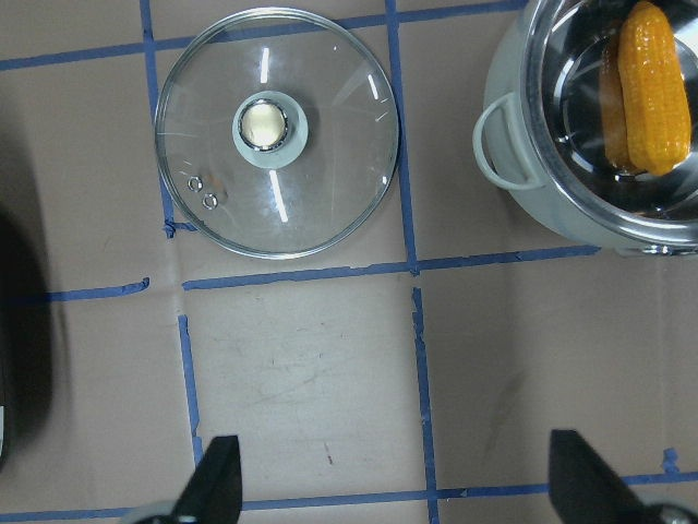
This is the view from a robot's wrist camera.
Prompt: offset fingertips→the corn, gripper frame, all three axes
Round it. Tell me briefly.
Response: Roughly 9 in right, 7 in up and 10 in forward.

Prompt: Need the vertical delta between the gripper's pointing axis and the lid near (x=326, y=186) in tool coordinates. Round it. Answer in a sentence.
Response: Move 4 in up.

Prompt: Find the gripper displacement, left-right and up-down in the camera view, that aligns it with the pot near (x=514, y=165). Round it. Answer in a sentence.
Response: Go 4 in right and 4 in up.

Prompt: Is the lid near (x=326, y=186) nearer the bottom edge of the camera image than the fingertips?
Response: No.

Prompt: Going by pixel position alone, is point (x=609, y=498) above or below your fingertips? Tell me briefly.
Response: Point (x=609, y=498) appears below the fingertips in the image.

